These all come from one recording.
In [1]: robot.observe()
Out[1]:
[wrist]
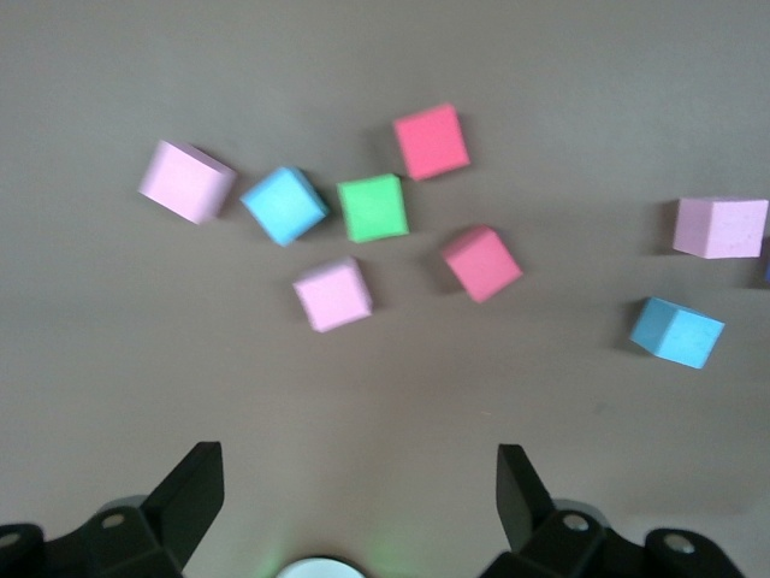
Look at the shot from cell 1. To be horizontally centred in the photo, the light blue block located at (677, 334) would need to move left.
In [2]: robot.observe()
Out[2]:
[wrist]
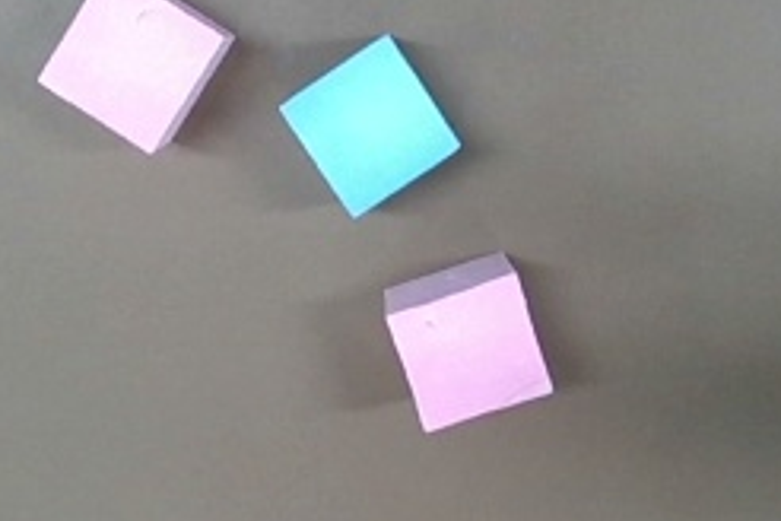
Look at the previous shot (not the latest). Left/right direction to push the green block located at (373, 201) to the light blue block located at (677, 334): right.
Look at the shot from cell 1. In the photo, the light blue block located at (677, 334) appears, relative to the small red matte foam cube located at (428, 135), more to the right.
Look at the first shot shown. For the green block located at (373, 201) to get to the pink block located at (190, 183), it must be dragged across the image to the left.
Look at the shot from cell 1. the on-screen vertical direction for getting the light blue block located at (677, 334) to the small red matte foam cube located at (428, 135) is up
